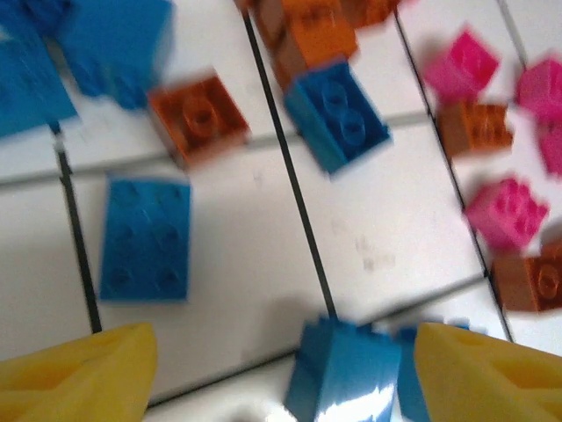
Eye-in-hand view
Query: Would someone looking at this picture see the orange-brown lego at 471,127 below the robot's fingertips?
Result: no
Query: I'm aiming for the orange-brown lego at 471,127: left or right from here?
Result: right
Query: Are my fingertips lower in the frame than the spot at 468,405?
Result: no
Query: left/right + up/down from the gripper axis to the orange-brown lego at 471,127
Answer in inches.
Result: 4.2 right, then 1.2 up
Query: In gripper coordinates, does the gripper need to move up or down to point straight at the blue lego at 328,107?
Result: up
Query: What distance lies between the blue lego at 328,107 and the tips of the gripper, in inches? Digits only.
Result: 4.5
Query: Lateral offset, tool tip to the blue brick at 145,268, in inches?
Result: 2.0 left
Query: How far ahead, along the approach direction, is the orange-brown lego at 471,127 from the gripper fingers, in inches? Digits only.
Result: 5.0
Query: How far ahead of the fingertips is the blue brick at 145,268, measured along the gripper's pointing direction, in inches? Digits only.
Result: 1.5
